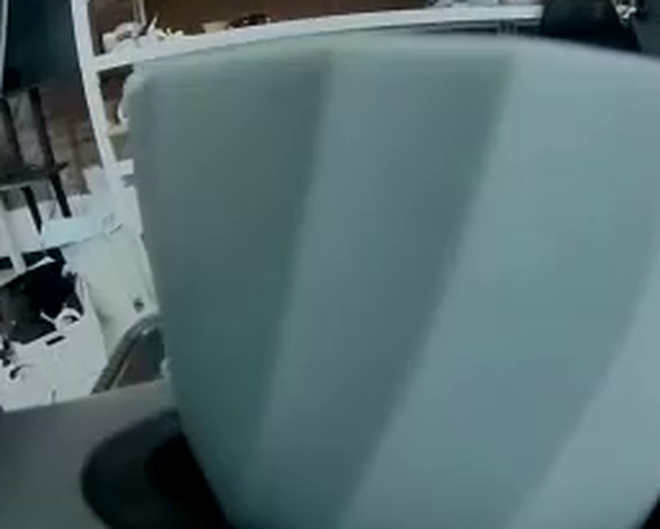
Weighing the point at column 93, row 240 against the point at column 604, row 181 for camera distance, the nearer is the point at column 604, row 181.
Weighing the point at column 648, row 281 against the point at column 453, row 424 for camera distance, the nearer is the point at column 648, row 281.
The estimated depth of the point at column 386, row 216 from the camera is 3.3 inches.
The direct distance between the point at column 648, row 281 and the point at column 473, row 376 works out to 1.8 inches.
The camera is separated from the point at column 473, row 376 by 3.3 inches.
